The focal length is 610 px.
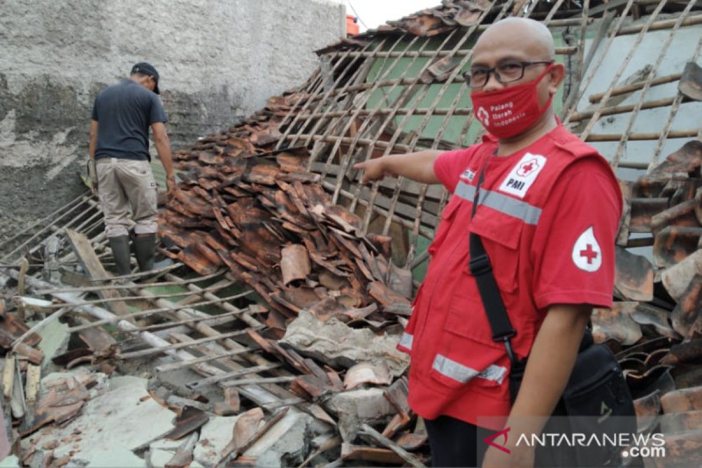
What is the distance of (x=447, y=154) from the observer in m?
2.21

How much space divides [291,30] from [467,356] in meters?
10.0

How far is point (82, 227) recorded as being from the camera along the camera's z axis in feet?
24.0

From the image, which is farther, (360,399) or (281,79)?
(281,79)

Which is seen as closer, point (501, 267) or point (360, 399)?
point (501, 267)

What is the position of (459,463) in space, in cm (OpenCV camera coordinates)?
(32, 67, 179)

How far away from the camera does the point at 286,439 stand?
3125mm

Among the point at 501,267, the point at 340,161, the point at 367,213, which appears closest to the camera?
the point at 501,267

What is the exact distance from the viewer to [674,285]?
337 cm

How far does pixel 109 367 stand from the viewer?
13.4 ft

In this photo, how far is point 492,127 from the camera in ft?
5.73

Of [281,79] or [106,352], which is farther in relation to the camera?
[281,79]

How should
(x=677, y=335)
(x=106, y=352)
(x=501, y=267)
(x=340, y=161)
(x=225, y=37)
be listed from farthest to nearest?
(x=225, y=37) > (x=340, y=161) > (x=106, y=352) > (x=677, y=335) > (x=501, y=267)

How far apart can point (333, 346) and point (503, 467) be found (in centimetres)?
246

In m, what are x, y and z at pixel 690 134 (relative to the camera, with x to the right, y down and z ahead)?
(2.42, -0.71, 4.37)

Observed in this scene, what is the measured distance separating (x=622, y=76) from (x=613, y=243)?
14.7ft

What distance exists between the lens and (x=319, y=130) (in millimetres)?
7340

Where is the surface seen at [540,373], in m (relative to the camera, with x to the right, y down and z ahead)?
(0.48, 0.35, 1.54)

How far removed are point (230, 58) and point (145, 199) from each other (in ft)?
15.3

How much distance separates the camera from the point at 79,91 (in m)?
7.80

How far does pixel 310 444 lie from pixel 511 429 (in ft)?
6.25

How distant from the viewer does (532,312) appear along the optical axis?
1617mm

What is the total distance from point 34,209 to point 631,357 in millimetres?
6968
